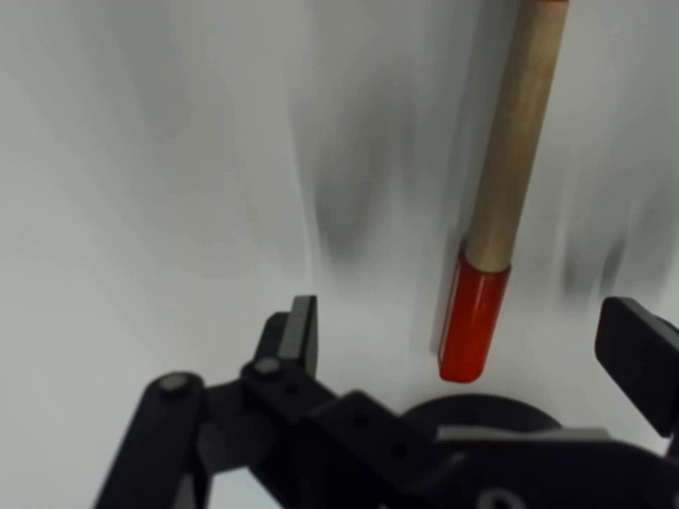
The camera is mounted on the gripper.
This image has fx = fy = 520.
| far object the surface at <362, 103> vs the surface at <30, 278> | The surface at <30, 278> |
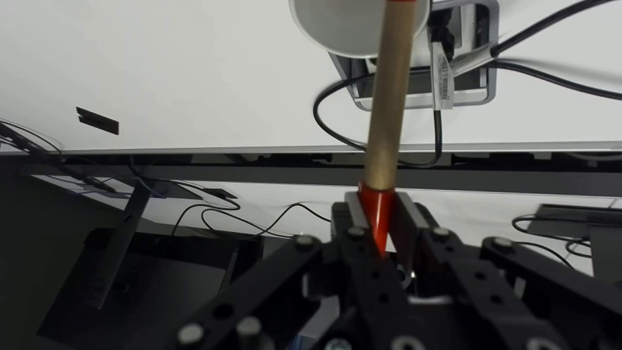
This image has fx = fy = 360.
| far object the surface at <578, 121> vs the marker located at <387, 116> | The surface at <578, 121> |
